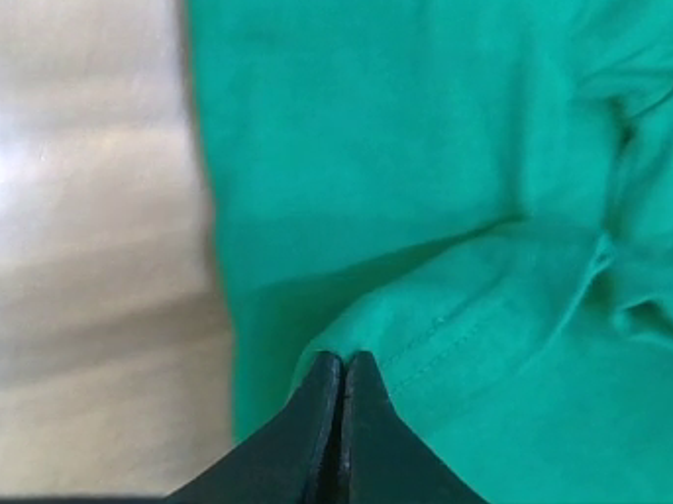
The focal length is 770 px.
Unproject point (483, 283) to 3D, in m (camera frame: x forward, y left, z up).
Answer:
(0.206, -0.040, -0.009)

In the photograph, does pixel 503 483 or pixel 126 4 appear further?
pixel 503 483

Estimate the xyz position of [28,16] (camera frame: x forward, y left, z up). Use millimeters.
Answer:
(176, 69, 53)

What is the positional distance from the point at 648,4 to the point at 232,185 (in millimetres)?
126

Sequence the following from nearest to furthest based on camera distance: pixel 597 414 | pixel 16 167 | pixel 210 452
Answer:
pixel 16 167 < pixel 210 452 < pixel 597 414

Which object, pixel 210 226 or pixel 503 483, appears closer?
pixel 210 226

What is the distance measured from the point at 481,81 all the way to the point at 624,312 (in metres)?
0.079

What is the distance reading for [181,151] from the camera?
19.1cm

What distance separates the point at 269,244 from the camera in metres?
0.191

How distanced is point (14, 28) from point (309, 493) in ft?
0.458

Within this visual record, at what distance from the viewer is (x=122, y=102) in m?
0.185

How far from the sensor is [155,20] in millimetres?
185

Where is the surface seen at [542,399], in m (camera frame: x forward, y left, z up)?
(0.222, -0.061, -0.043)

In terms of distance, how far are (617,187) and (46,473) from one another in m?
0.172

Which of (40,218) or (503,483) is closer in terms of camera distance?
(40,218)

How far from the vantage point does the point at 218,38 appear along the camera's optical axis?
182 millimetres

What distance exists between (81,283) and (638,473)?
6.86 inches

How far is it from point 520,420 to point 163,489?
10.2cm

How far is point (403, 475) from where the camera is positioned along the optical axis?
0.279ft

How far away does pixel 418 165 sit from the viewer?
0.198 m

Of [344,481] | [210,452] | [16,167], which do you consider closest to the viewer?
[344,481]

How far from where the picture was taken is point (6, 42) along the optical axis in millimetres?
176

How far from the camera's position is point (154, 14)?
0.605 feet
